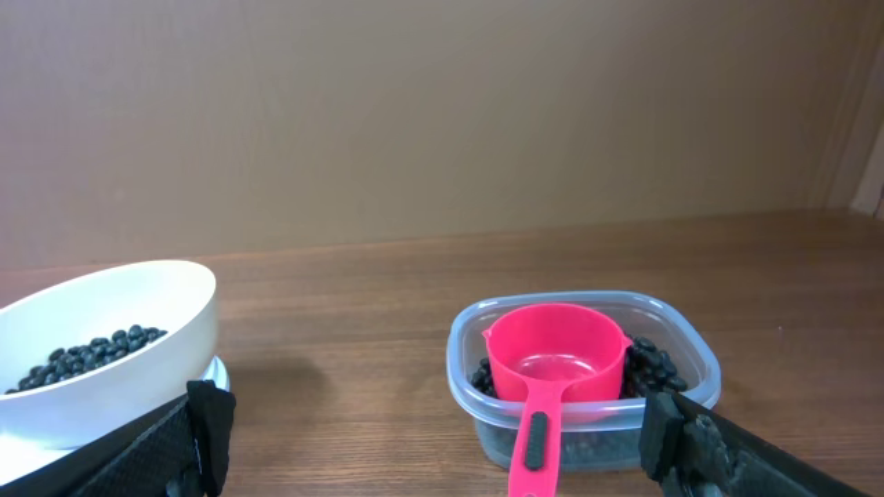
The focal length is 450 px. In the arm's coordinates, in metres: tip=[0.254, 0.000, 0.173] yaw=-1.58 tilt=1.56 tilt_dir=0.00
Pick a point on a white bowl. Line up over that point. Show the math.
White bowl: at (155, 294)
Spot straight below the gripper: below the picture
Gap right in the picture ≈ -0.261 m
Gap up in the picture ≈ 0.262 m
Picture right, in the arm's axes = (cos(yaw), sin(yaw)) = (cos(-1.58), sin(-1.58)) = (-0.009, -1.000)
Picture up, in the arm's axes = (-sin(yaw), cos(yaw)) = (1.000, -0.009)
Move = gap right × picture right + gap up × picture up = -0.261 × (-0.009, -1.000) + 0.262 × (1.000, -0.009) = (0.264, 0.259) m
Goal = tip + move = (0.254, 0.000) + (0.264, 0.259) = (0.518, 0.259) m
Distance to move = √(0.264² + 0.259²) = 0.370 m
Lined up already (within 0.02 m)? 0.370 ≥ 0.02, so no
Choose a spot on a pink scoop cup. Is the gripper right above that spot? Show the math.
Pink scoop cup: at (557, 344)
Spot straight below the gripper: below the picture
Gap right in the picture ≈ 0.074 m
Gap up in the picture ≈ 0.196 m
Picture right, in the arm's axes = (cos(yaw), sin(yaw)) = (cos(-1.58), sin(-1.58)) = (-0.009, -1.000)
Picture up, in the arm's axes = (-sin(yaw), cos(yaw)) = (1.000, -0.009)
Move = gap right × picture right + gap up × picture up = 0.074 × (-0.009, -1.000) + 0.196 × (1.000, -0.009) = (0.195, -0.076) m
Goal = tip + move = (0.254, 0.000) + (0.195, -0.076) = (0.449, -0.076) m
Distance to move = √(0.195² + (-0.076)²) = 0.209 m
Lined up (within 0.02 m)? 0.209 ≥ 0.02, so no
